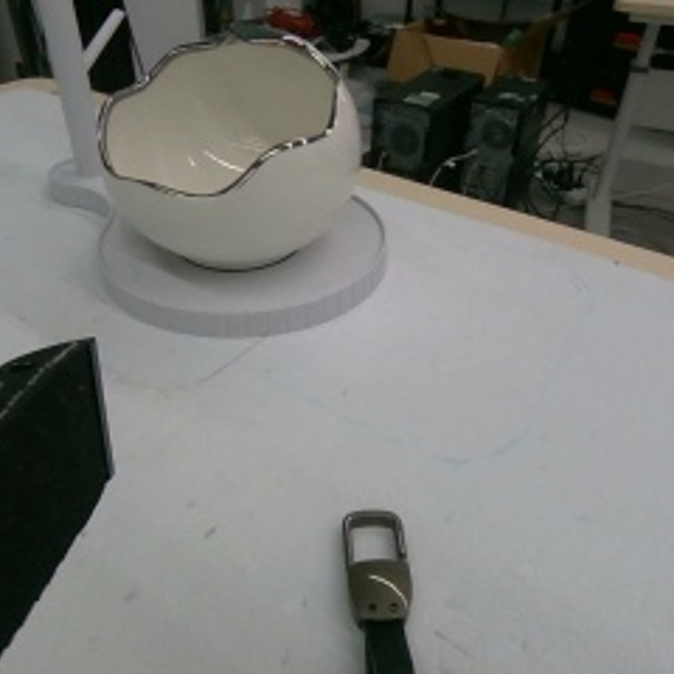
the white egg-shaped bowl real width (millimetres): 123
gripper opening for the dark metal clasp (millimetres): 19
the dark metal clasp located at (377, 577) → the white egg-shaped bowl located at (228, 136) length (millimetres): 268
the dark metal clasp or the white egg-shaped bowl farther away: white egg-shaped bowl
